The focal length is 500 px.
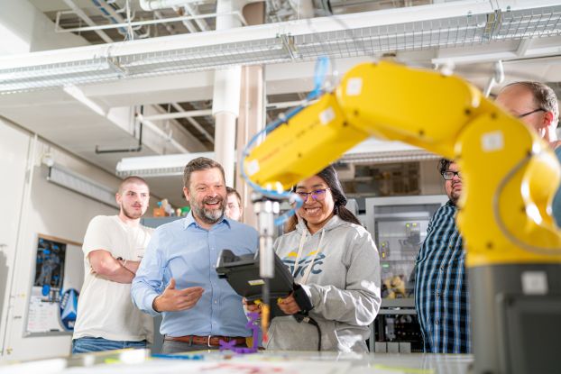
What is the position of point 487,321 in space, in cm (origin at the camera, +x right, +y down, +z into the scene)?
(34, 22, 82)

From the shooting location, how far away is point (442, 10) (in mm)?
2717

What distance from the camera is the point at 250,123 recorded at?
172 inches

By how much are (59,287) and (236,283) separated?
5.04 meters

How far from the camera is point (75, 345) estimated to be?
2996 millimetres

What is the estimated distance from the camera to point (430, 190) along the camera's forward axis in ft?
26.7

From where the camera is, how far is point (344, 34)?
2934 mm

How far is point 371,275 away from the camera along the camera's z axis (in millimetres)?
1800

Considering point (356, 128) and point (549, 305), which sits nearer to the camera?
point (549, 305)

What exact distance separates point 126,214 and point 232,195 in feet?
2.33

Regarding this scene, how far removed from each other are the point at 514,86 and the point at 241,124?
294cm

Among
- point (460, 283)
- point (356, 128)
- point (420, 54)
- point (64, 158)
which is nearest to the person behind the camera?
point (356, 128)

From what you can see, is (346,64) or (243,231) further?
(346,64)

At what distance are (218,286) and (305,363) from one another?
105cm

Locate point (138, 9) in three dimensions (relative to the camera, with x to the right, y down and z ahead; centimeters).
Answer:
(-136, -170, 473)

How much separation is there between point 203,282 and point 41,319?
4.32 m

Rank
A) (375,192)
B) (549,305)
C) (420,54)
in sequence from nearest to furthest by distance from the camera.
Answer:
1. (549,305)
2. (420,54)
3. (375,192)

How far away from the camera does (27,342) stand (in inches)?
212

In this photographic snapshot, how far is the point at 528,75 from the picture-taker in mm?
1041

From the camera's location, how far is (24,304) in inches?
212

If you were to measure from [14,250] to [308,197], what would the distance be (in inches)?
178

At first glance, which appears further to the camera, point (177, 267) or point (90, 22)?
point (90, 22)

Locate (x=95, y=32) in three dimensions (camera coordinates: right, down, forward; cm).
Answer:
(-200, -166, 534)
